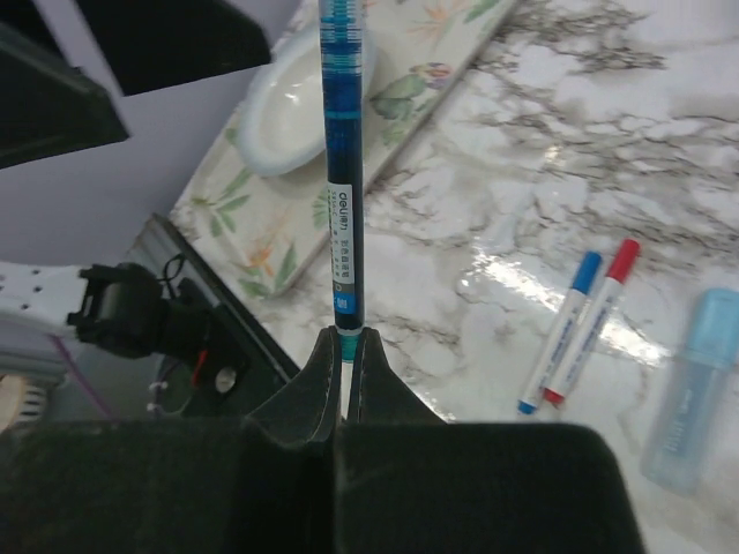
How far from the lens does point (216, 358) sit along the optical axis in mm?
519

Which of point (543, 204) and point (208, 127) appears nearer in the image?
point (543, 204)

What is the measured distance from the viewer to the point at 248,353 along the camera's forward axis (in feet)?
1.631

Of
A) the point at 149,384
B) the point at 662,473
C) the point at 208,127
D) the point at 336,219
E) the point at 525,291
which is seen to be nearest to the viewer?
the point at 336,219

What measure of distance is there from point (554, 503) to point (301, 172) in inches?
21.18

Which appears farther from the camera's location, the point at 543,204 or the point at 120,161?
the point at 120,161

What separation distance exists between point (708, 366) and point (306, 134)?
1.468 ft

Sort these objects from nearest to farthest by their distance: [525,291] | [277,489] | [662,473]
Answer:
[277,489] < [662,473] < [525,291]

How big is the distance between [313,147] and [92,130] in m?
0.388

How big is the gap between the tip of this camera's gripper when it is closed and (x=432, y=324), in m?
0.241

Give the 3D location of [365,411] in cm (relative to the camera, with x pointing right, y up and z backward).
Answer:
(-0.1, -2.4, -8.1)

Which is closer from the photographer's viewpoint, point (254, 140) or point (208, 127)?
point (254, 140)

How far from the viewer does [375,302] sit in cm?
42.4

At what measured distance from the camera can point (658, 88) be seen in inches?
13.25

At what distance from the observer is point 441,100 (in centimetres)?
45.8

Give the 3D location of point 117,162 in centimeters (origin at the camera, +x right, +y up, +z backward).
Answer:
(-38.1, 17.5, -67.0)

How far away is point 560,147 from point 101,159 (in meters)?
0.625

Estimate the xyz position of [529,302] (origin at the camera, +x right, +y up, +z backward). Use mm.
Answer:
(118, -18, -341)

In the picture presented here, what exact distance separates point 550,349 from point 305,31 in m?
0.475

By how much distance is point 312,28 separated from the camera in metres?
0.549

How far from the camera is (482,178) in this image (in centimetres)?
40.1

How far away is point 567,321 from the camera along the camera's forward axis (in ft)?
1.031

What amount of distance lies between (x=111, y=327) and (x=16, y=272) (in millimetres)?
93

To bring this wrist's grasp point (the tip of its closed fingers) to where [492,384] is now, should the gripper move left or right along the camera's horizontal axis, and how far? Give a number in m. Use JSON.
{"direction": "right", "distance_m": 0.095}

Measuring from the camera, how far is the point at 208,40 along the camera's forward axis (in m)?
0.165

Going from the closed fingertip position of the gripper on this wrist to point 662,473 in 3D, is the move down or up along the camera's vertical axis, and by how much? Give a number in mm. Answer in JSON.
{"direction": "down", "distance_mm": 92}

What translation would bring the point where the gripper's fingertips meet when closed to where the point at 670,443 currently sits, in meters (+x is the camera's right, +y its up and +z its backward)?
(0.176, -0.074, -0.106)
